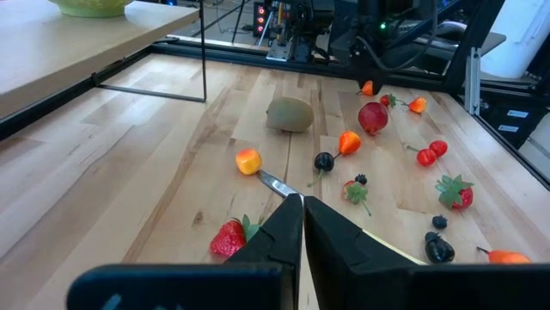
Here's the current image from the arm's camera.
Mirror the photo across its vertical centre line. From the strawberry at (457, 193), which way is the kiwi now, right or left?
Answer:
right
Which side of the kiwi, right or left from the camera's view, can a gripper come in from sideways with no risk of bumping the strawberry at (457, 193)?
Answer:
left
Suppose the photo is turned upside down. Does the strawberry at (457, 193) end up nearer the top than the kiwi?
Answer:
yes
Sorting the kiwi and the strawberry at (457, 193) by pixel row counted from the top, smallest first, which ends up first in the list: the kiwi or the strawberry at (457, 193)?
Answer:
the kiwi
